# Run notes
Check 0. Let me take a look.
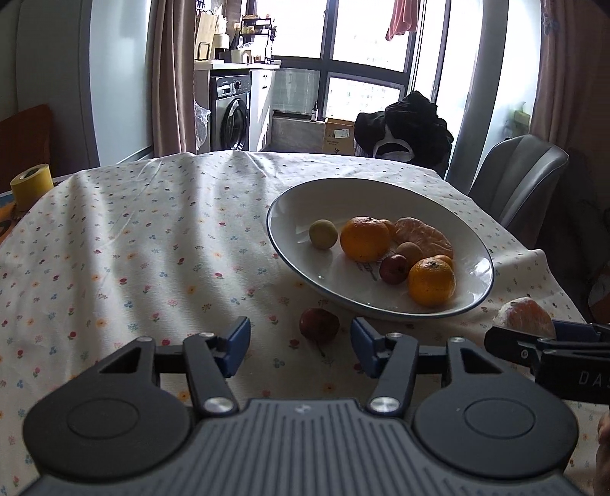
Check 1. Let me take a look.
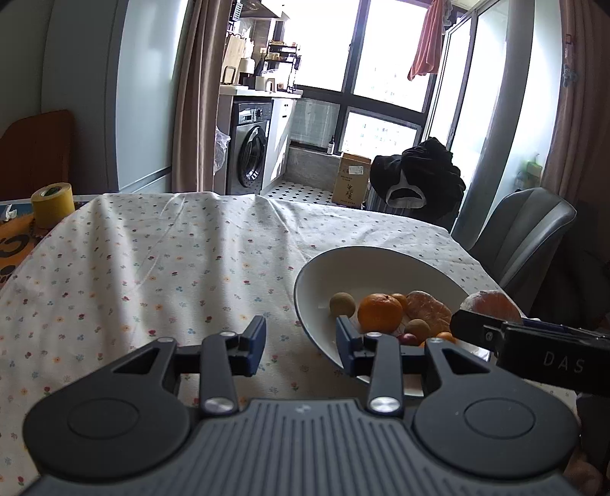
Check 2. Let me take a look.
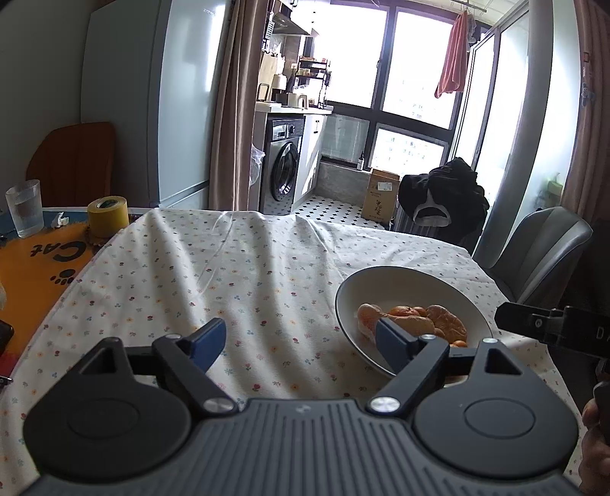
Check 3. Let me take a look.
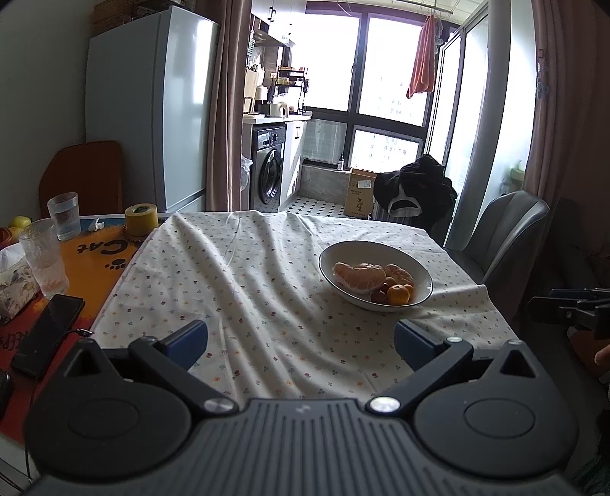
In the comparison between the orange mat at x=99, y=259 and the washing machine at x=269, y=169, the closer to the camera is the orange mat.
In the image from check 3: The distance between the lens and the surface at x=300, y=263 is 54.0 cm.
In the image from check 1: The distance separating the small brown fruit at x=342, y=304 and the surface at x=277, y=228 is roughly 19.1 cm.
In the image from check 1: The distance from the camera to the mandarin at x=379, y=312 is 24.9 cm.
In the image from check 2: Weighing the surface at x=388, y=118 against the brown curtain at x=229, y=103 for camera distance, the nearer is the brown curtain at x=229, y=103.
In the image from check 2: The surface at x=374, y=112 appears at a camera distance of 251.5 cm.
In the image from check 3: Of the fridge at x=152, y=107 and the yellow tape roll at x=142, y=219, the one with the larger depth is the fridge.
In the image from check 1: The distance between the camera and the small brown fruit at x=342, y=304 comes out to 26.6 cm.
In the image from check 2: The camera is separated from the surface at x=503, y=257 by 110.0 cm.
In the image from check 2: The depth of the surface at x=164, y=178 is 91.4 cm.
